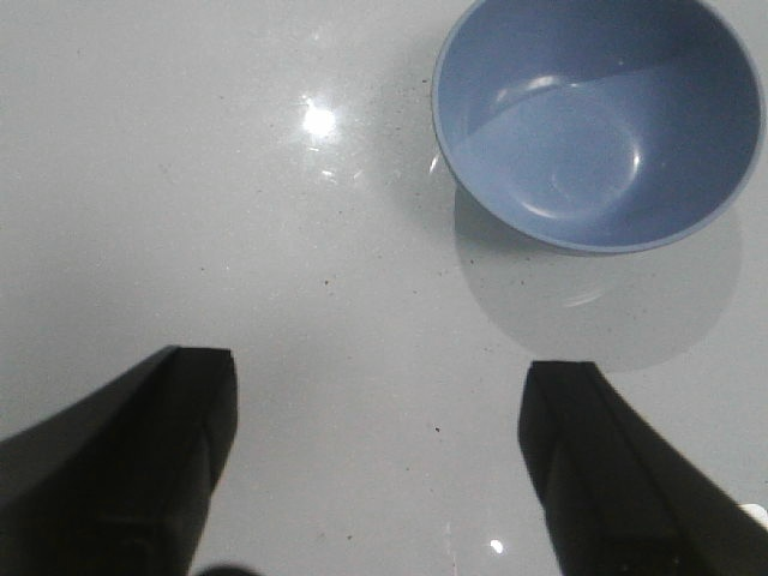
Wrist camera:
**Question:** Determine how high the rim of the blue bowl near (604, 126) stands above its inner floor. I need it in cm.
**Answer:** 5.5

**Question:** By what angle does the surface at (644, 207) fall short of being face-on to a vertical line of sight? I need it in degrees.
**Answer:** 61

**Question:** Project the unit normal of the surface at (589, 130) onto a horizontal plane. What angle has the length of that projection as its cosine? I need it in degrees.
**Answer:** 86

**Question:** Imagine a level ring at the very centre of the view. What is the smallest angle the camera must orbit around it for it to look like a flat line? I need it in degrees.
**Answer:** 76

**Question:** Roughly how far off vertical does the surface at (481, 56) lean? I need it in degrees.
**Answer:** 21

